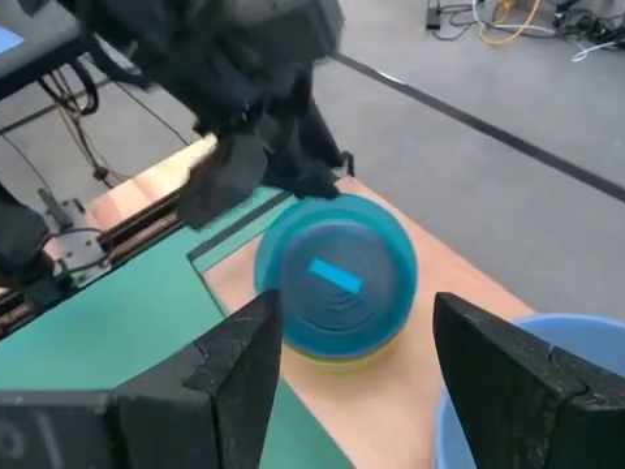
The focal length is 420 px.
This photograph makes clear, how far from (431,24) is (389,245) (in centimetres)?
274.7

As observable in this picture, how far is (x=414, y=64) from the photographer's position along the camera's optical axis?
2.389m

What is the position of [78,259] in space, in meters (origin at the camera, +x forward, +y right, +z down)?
(0.612, -0.341, 0.037)

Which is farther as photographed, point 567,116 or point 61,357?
point 567,116

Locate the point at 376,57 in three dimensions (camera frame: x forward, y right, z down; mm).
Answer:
(2471, 385, -1049)

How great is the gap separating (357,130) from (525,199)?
0.837 m

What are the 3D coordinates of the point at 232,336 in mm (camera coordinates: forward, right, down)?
(77, -15, 19)

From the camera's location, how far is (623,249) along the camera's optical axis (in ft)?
4.844

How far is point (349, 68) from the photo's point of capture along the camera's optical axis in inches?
95.63

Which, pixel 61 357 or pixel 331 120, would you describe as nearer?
pixel 61 357

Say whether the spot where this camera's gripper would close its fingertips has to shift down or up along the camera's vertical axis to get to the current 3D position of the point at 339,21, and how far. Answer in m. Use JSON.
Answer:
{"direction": "up", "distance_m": 0.138}

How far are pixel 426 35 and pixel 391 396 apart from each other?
2.709 metres

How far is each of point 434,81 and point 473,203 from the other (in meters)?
0.918

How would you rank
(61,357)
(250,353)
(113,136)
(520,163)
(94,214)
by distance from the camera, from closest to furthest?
1. (250,353)
2. (61,357)
3. (94,214)
4. (520,163)
5. (113,136)

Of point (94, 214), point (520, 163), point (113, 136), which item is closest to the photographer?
point (94, 214)

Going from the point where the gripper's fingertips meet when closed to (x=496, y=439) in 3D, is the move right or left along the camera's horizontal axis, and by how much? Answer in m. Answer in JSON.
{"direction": "right", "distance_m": 0.020}

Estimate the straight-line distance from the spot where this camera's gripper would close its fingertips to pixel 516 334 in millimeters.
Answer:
41

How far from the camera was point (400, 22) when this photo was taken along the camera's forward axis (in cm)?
272.2

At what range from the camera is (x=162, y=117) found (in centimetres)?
227.4

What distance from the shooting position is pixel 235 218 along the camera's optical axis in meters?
0.441

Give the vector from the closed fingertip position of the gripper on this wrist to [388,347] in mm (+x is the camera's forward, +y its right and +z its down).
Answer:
(254, 55, 80)

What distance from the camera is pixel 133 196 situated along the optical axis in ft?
2.358

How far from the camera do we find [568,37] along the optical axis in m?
2.398

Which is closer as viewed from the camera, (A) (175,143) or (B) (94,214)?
(B) (94,214)

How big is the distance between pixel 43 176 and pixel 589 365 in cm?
236.7

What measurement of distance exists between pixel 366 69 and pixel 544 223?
4.431ft

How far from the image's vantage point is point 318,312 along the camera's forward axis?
311 millimetres
